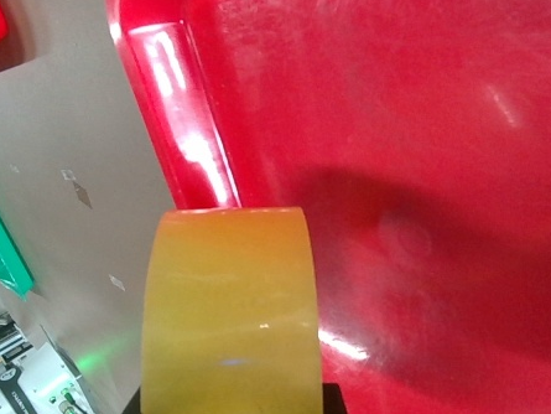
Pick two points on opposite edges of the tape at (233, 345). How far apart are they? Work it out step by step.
Actual size: about 5.0 cm
Edge pixels: (142, 369), (320, 362)
Size in the image = sqrt((320 - 142)^2 + (369 - 362)^2) = 178 px
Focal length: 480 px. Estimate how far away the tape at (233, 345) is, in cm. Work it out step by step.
Distance from the camera = focal length * actual size / size in the image = 480 * 5.0 / 178 = 13.5 cm
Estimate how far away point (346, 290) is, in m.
0.244
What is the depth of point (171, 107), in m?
0.243
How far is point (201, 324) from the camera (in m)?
0.137
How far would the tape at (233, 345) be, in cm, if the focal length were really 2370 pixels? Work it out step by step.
Distance from the camera = focal length * actual size / size in the image = 2370 * 5.0 / 178 = 66.6 cm
